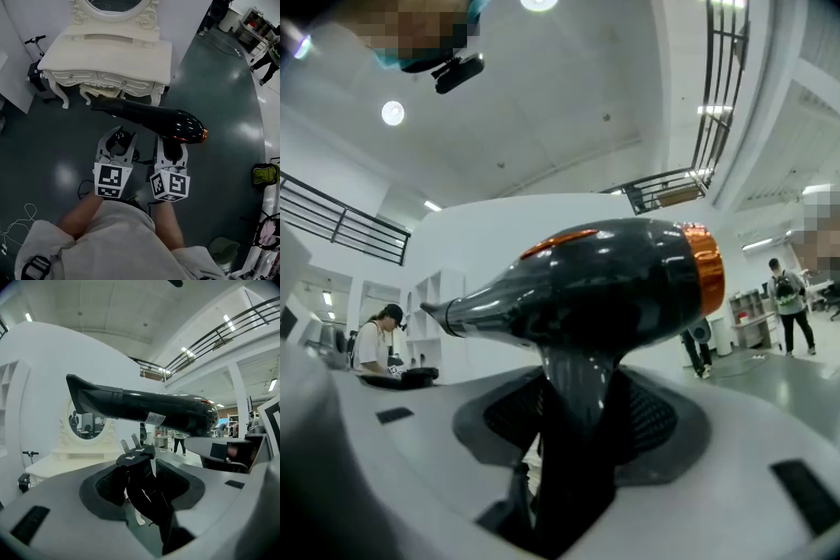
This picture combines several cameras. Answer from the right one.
[request] How far back from the lens is the hair dryer near (582,290)? (in meters) Reply in plain English.
[reply] Approximately 0.08 m.
[request] What's the z-distance of the surface at (535,296) from the camera? (in meters) Reply in plain English.
[reply] Close to 0.10 m.
[request] Camera-wise, the surface at (513,201) or the surface at (636,171), which is closer? Reply in plain English.
[reply] The surface at (513,201) is closer to the camera.
[request] Estimate the extra distance from the camera to the surface at (633,160) compared with the surface at (685,159). (in meters) Reply in plain English.
[reply] The gap is 0.97 m.
